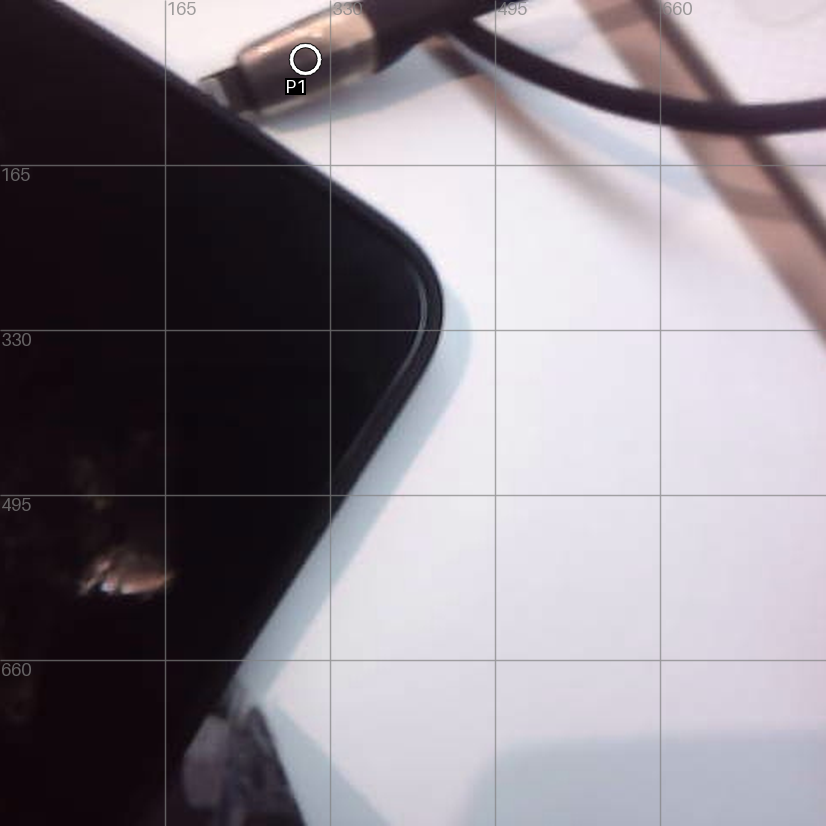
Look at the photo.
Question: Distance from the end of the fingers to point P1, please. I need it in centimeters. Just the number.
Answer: 8.9

